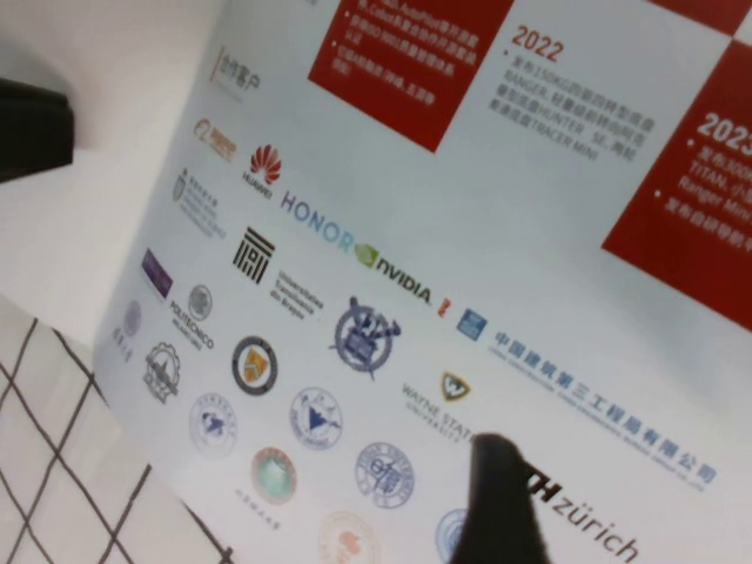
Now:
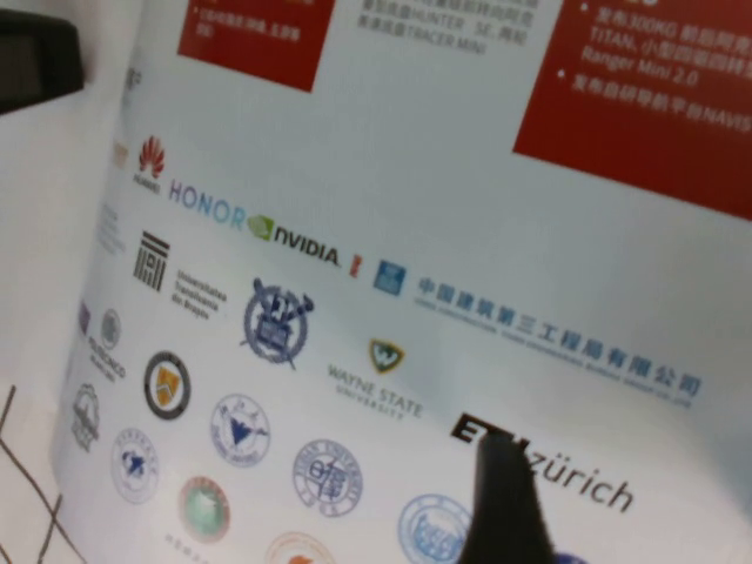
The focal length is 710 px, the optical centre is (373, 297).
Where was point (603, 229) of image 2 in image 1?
out of view
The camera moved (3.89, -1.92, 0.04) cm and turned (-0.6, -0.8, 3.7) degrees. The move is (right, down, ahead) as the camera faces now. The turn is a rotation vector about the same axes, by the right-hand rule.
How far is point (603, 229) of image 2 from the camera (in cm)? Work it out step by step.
Same point in image 1: out of view, so can't triangulate
Estimated depth ~ 12.0 cm
